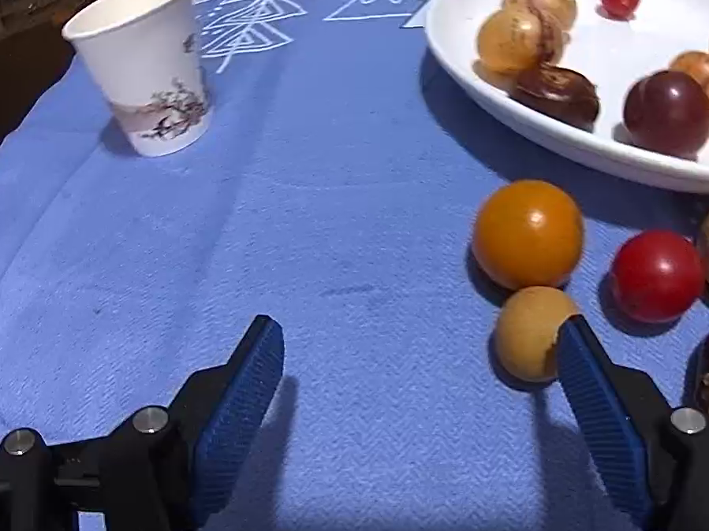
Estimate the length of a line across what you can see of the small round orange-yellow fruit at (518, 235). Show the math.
Actual size ≈ 3.6 cm
Endpoints: (473, 235), (583, 235)
Size in pixels = 583 − 473 = 110 px
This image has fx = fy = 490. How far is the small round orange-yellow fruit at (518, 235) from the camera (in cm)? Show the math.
Distance = focal length × actual size / size in pixels = 490 × 3.6 / 110 = 16.0 cm
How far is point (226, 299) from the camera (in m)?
0.17
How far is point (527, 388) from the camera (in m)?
0.14
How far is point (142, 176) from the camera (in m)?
0.22
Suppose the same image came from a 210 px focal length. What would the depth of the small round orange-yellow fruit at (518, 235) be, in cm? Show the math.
Distance = focal length × actual size / size in pixels = 210 × 3.6 / 110 = 6.9 cm
